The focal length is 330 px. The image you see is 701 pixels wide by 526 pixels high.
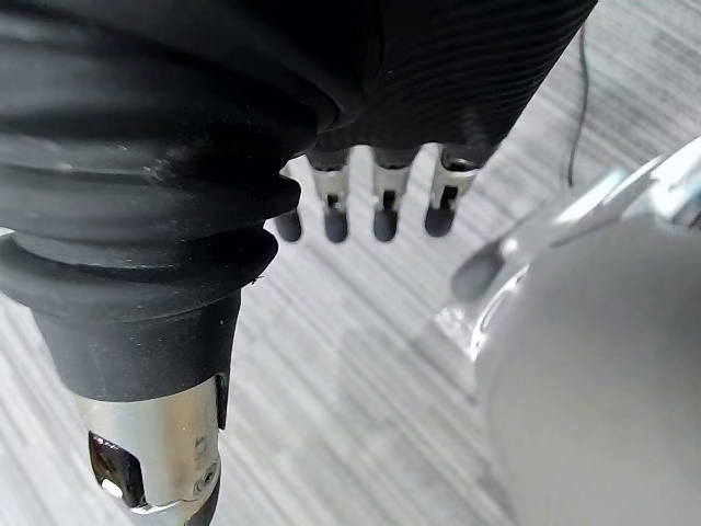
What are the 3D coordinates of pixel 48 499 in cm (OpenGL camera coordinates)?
(-78.5, -59.8, -85.7)

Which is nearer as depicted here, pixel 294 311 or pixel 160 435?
pixel 160 435

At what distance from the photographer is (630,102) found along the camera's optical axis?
485 millimetres

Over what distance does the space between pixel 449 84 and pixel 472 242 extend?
20.19 inches

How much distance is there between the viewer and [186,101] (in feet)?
0.14

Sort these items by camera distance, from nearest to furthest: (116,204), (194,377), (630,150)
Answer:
1. (116,204)
2. (194,377)
3. (630,150)

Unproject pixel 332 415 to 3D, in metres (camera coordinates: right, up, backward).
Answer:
(-0.020, -0.260, -0.611)

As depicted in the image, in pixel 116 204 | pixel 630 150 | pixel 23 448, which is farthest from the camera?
pixel 23 448

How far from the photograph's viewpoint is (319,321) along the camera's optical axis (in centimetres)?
61.2

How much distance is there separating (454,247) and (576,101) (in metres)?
0.28

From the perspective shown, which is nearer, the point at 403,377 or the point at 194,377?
the point at 194,377

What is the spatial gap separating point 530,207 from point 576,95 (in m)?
0.18

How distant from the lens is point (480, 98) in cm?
6.7

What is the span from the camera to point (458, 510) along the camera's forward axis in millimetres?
553

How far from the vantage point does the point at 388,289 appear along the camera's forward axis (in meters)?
0.57

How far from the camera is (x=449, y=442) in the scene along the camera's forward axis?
0.55m

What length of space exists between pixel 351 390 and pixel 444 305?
0.23 m

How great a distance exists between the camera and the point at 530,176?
0.52 meters

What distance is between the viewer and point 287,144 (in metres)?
0.06

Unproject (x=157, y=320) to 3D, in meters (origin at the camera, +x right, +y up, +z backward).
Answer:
(-0.031, -0.008, -0.056)

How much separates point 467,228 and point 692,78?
1.239ft

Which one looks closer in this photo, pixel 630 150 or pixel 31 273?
pixel 31 273

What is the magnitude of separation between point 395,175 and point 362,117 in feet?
0.15
